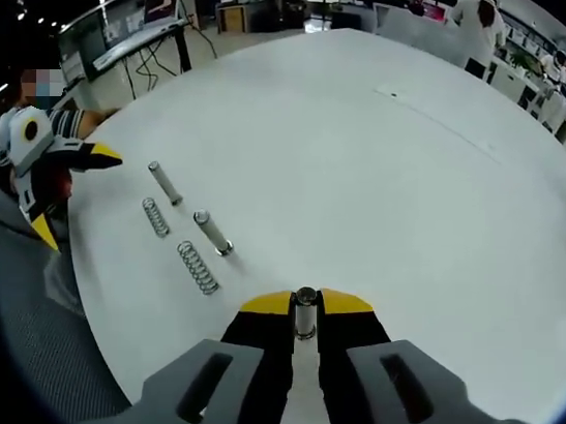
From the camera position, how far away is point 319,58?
0.461 m

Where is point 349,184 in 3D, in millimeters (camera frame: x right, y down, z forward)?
(71, -29, 227)

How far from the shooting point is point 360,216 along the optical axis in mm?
204

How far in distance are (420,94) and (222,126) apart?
407mm

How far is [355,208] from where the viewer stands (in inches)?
8.25

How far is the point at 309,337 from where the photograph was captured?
14.8 centimetres

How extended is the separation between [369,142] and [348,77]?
0.234m

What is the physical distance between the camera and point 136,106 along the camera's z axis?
402 millimetres

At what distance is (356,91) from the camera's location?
1.145 ft

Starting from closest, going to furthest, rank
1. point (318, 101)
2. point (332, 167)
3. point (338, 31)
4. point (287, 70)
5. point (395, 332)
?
1. point (395, 332)
2. point (332, 167)
3. point (318, 101)
4. point (287, 70)
5. point (338, 31)

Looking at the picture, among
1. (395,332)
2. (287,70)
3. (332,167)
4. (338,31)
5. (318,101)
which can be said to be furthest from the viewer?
(338,31)

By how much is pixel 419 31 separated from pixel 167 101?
41.81 inches

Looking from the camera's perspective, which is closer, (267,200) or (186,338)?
(186,338)

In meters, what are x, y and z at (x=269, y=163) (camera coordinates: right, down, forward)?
(-0.016, -0.056, 0.253)

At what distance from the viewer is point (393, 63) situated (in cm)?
46.2

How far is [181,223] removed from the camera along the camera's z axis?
215 millimetres

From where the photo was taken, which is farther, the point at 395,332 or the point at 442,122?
the point at 442,122

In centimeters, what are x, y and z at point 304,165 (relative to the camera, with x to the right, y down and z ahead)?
(2.5, -5.3, 24.6)

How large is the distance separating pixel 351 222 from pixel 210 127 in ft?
0.816

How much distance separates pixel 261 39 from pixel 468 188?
396.6cm

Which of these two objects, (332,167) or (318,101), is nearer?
(332,167)

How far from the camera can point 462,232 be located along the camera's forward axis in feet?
0.590

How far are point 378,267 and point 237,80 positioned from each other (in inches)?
17.38
